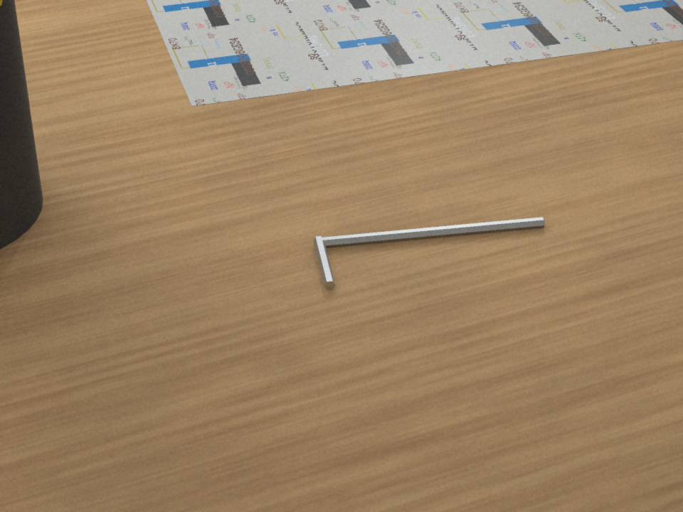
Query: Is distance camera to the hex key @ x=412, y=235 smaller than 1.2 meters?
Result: Yes
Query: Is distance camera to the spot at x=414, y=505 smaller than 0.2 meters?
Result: No
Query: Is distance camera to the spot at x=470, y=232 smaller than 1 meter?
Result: Yes
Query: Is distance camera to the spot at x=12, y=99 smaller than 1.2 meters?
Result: Yes
